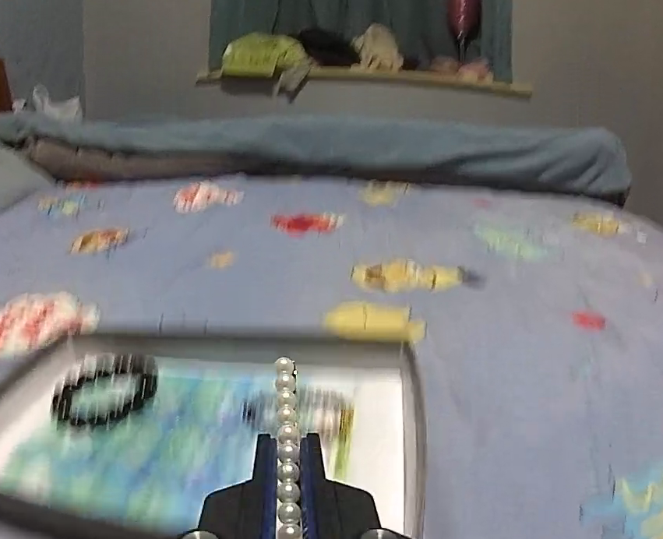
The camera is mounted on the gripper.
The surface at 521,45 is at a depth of 205.1 centimetres.
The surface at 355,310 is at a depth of 47.6 centimetres.
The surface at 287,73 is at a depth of 217.1 centimetres.
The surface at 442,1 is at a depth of 255.6 centimetres.
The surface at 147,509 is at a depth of 22.9 centimetres.
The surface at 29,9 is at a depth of 165.3 centimetres.
